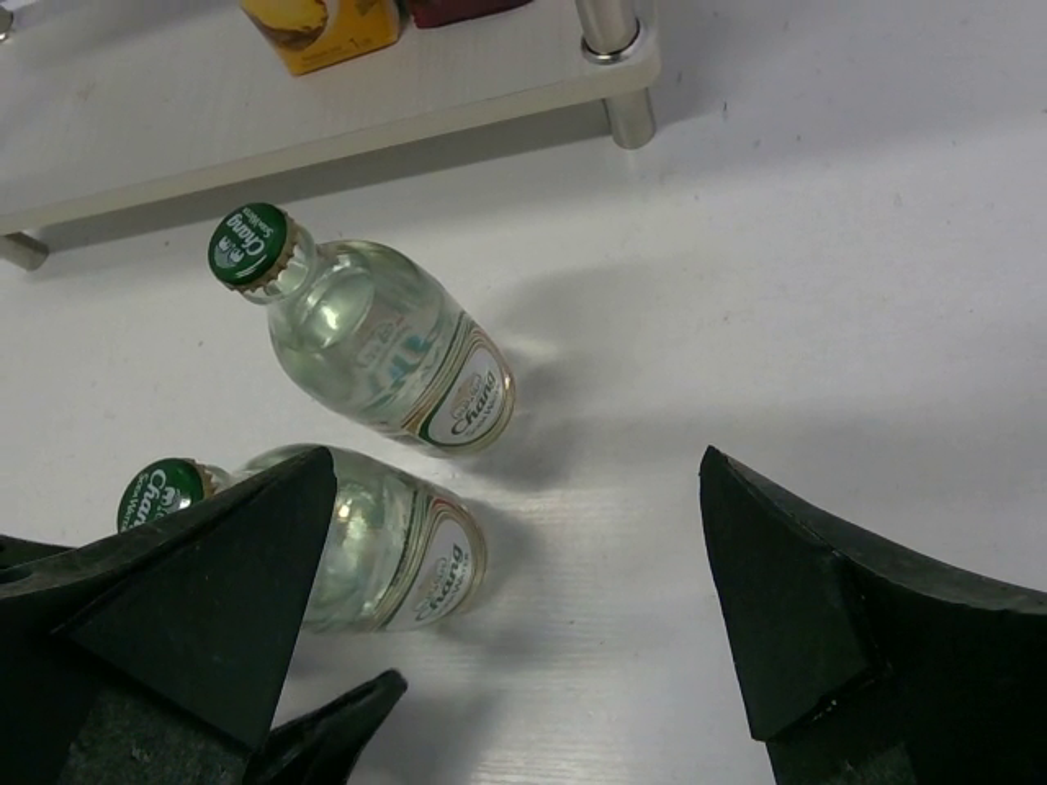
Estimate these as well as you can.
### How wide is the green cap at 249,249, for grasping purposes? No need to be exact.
0.03 m wide.

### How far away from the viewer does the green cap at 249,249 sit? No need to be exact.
Close to 0.18 m.

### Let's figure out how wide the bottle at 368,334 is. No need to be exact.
0.06 m or so.

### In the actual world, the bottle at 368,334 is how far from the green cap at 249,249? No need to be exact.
Around 0.05 m, point to point.

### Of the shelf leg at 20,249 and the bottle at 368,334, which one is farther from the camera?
The shelf leg is deeper.

